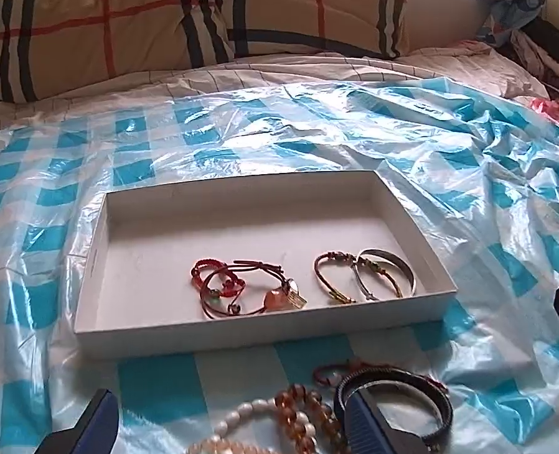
> Point to a white box. (Use "NOT_FOUND" if it's out of view.)
(434, 299)
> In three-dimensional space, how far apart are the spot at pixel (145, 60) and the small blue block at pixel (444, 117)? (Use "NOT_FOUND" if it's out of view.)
NOT_FOUND
